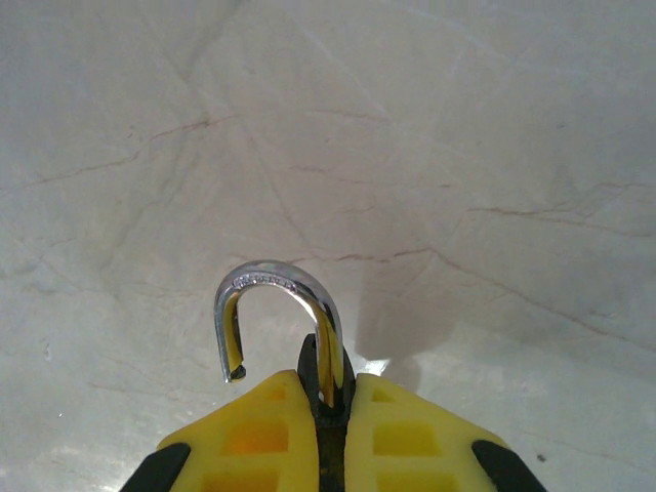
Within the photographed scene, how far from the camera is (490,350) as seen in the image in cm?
10.9

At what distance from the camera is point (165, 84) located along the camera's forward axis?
13.7 centimetres

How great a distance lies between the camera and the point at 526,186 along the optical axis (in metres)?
0.097

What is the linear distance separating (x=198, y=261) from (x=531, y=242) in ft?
0.357

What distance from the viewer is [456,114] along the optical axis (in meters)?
0.100

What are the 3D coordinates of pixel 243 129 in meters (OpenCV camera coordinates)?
(-0.025, -0.037, 0.127)

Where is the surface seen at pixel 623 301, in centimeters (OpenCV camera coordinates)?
(7.0, 1.3, 9.3)

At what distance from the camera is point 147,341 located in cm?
17.0

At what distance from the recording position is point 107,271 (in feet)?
0.562

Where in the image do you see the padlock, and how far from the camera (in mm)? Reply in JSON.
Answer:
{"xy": [275, 274], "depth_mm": 78}

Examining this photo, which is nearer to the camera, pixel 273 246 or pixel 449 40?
pixel 449 40

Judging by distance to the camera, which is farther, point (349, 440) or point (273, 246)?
point (273, 246)

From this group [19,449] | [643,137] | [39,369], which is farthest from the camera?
[19,449]

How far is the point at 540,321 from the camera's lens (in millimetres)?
102

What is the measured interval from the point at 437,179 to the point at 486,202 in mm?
14

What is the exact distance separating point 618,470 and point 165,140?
166mm

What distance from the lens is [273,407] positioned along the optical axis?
0.249 feet
